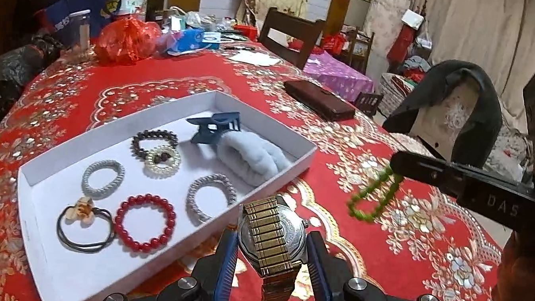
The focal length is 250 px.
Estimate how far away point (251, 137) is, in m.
0.282
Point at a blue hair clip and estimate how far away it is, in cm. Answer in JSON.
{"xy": [206, 124], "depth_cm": 29.5}
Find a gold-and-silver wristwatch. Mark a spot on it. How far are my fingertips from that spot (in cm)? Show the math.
Where the fingertips would meet: at (269, 244), depth ≈ 13.1 cm
Gold-and-silver wristwatch: at (272, 236), depth ≈ 11.8 cm
Ahead = object depth - fingertip depth = 11.8 - 13.1 = -1.3 cm
Right of the fingertips ≈ 0.1 cm
Down from the fingertips ≈ -0.7 cm
Distance = √(ahead² + right² + down²) = √((-1.3)² + 0.1² + (-0.7)²) = 1.5 cm
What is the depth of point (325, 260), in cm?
9.6
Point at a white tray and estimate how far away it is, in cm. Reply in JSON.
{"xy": [73, 281], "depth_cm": 15.0}
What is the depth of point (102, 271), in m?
0.167
